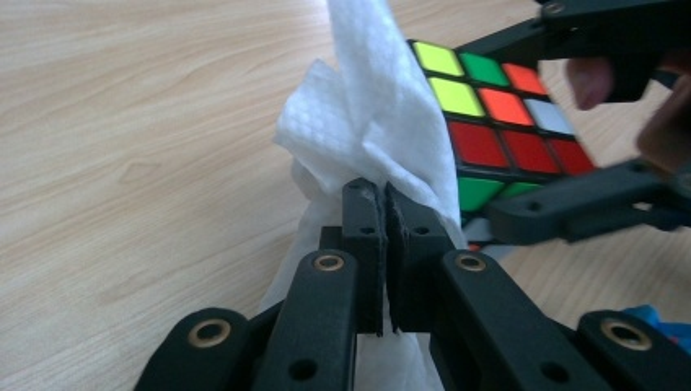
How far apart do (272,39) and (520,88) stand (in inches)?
8.45

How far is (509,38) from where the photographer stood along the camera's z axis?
123 millimetres

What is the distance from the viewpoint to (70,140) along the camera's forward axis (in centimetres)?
18.7

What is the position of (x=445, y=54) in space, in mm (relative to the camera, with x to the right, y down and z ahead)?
(34, -46, 116)

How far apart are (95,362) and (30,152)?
0.381 ft

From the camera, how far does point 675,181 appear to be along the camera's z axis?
3.35 inches

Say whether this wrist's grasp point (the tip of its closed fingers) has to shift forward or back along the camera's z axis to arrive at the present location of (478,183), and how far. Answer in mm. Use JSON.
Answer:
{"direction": "back", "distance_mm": 24}

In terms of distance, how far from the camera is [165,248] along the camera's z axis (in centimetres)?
16.6

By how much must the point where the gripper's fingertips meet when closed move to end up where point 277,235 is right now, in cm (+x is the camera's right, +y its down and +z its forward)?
(-4.5, 1.4, 7.0)

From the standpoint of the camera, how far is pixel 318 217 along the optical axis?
0.112 metres

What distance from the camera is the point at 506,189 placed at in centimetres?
9.5

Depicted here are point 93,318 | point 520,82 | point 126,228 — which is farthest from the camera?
point 126,228

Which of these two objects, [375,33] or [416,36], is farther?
[416,36]

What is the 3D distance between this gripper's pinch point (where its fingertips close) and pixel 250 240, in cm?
8.8

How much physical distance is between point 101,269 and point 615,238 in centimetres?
29.9

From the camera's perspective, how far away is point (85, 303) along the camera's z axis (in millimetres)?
145

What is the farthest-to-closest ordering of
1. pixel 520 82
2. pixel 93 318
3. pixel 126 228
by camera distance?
pixel 126 228
pixel 93 318
pixel 520 82

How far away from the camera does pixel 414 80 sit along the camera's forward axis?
0.086 metres

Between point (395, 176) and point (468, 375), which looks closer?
point (468, 375)

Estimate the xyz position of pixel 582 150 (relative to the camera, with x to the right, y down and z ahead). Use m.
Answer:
(0.072, -0.013, 0.106)

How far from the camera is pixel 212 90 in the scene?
23.1 centimetres

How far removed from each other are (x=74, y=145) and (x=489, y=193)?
205 millimetres

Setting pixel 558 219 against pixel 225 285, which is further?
pixel 225 285

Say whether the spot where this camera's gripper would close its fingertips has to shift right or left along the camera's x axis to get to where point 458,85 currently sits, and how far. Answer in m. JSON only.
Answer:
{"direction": "right", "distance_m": 0.024}

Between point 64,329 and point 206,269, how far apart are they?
56mm

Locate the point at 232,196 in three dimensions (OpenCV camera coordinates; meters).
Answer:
(-0.060, 0.001, 0.189)

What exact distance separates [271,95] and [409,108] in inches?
6.88
